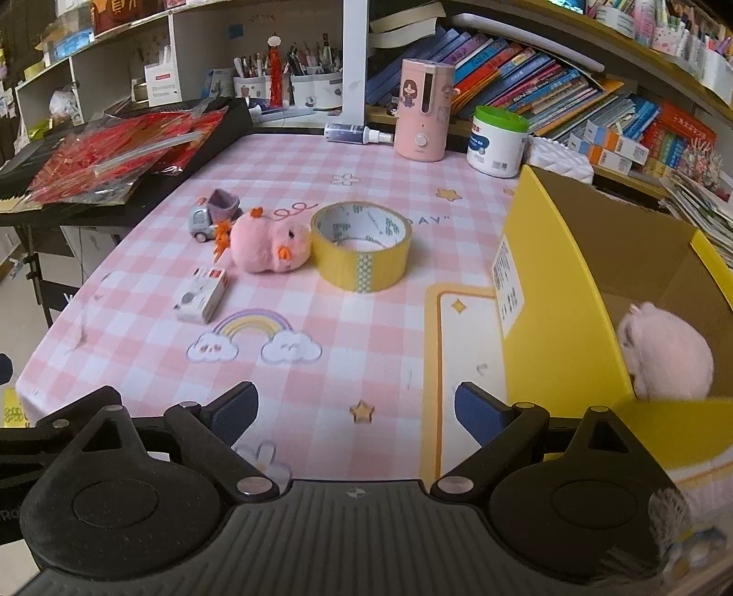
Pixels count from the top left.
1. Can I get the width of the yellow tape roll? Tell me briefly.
83 mm or so.
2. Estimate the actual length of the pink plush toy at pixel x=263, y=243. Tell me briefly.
Probably 71 mm.
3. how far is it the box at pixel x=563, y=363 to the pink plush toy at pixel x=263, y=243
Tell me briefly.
About 243 mm apart.
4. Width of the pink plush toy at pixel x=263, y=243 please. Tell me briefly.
46 mm
